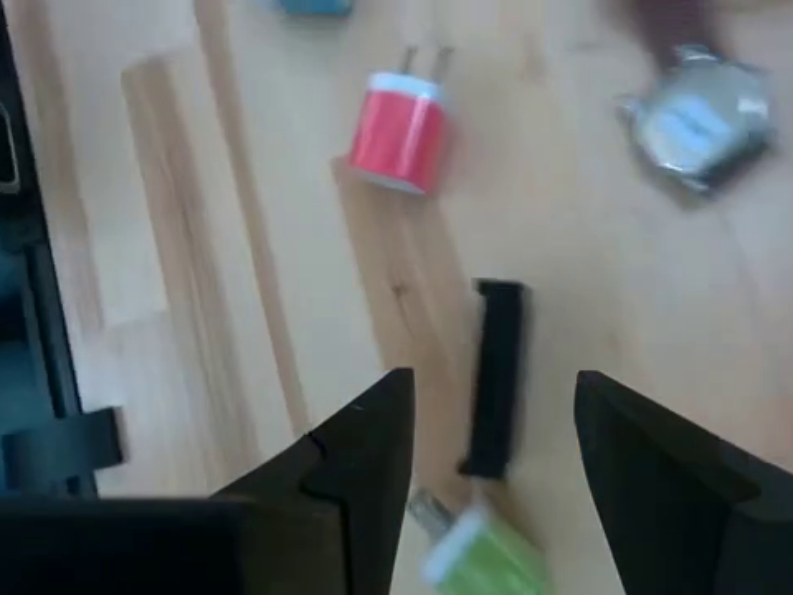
Centering the claw on the watch near (x=693, y=119) means moving it 7.0 centimeters to the right and 4.9 centimeters up.
The side of the gripper that the pink charger near (x=398, y=133) is on is the left.
Laterally, the black bar near (x=494, y=372) lies away from the gripper tips by 0.8 centimeters to the right.
Measured in the wrist cam image, the pink charger near (x=398, y=133)'s vertical distance from the end effector's aim line is 4.4 centimeters up.
Measured from the camera, the pink charger near (x=398, y=133) is 17.9 centimeters away.
